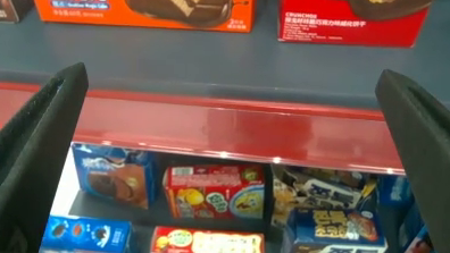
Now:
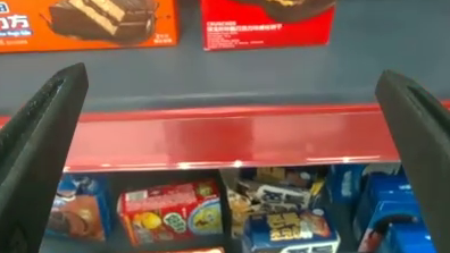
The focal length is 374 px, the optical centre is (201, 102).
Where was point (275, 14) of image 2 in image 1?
[361, 10]
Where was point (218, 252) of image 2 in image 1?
[258, 238]
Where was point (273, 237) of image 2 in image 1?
[317, 233]
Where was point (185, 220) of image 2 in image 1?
[227, 201]
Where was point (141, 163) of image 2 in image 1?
[204, 149]
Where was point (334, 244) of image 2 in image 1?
[381, 249]
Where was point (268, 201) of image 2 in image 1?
[315, 195]
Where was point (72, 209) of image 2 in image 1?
[120, 175]
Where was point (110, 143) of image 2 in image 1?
[176, 126]
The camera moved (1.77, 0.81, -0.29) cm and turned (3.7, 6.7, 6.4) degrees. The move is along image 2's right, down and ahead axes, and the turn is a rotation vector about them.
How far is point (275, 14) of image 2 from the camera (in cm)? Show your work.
In image 1: (361, 10)
Lens distortion: small
Corrected for the turn = (361, 10) rotated by (-3.7, -6.7, -6.4) degrees = (301, 24)
Parallax in x = 301 - 275 = 26 px
Pixels from centre = 301 - 201 = 100 px
Depth = (focal length * move right - pixels from centre * move ahead) / parallax = (374 * 1.77 - 100 * (-0.29)) / 26 = (661.98 - (-29)) / 26 = 690.98 / 26 = 26.6 cm
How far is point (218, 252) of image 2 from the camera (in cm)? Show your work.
In image 1: (258, 238)
Lens distortion: small
Corrected for the turn = (258, 238) rotated by (-3.7, -6.7, -6.4) degrees = (231, 259)
Parallax in x = 231 - 218 = 13 px
Pixels from centre = 231 - 201 = 30 px
Depth = (focal length * move right - pixels from centre * move ahead) / parallax = (374 * 1.77 - 30 * (-0.29)) / 13 = (661.98 - (-8.7)) / 13 = 670.68 / 13 = 51.6 cm
